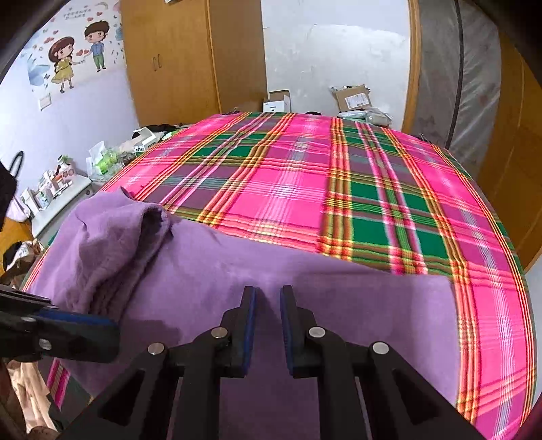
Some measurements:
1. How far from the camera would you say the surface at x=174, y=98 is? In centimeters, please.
93.0
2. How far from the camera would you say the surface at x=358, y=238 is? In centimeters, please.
18.2
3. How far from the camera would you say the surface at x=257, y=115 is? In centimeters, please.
52.8
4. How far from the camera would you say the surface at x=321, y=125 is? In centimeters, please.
43.3
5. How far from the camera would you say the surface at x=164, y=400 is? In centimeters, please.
4.5
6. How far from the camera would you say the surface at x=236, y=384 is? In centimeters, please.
9.1
